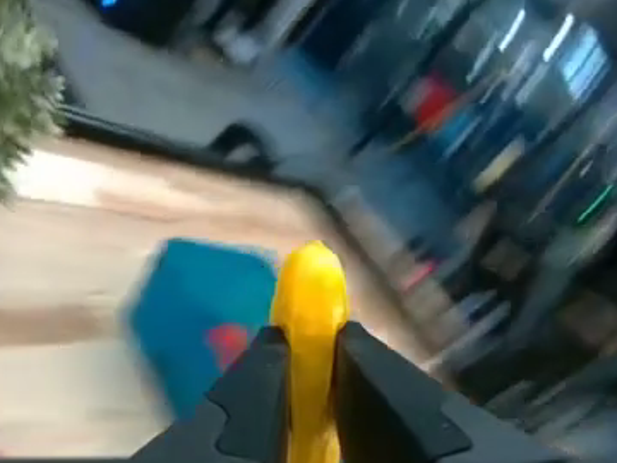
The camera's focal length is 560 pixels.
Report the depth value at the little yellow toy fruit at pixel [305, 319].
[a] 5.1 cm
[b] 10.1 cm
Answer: b
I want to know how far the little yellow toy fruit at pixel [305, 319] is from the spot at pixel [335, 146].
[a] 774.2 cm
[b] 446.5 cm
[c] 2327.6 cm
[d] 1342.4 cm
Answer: b
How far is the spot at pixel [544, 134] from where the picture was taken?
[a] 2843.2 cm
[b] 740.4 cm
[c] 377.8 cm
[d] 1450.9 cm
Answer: c
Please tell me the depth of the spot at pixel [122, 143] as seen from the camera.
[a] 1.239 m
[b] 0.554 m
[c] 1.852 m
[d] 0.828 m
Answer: b
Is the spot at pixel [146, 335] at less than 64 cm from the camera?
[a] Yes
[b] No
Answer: a
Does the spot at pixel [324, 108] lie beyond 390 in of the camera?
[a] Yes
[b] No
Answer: b
